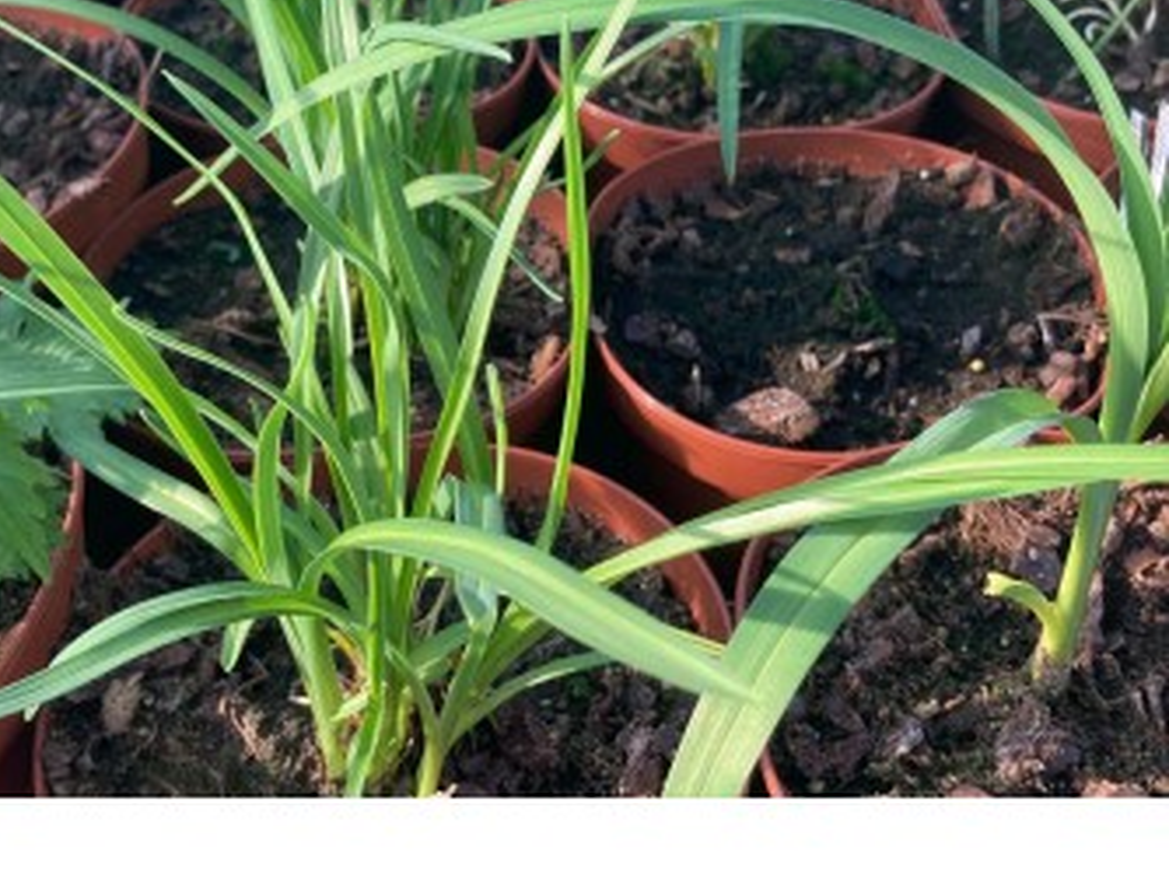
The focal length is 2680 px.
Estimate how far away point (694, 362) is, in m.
0.61
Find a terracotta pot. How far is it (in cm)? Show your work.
Pixel: (523, 491)
Opposite edges: (40, 715), (670, 526)
Size in pixels = √((670 − 40)² + (715 − 526)²) = 658 px
Real size ≈ 13.7 cm
Distance from the camera = focal length × real size ÷ size in pixels = 2680 × 13.7 ÷ 658 = 55.8 cm
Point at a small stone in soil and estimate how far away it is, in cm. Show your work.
Pixel: (771, 418)
Opposite edges: (719, 414), (817, 418)
Size in pixels = √((817 − 719)² + (418 − 414)²) = 98 px
Real size ≈ 2.2 cm
Distance from the camera = focal length × real size ÷ size in pixels = 2680 × 2.2 ÷ 98 = 60.2 cm
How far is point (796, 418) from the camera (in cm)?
58.5
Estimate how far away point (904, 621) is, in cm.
53.7
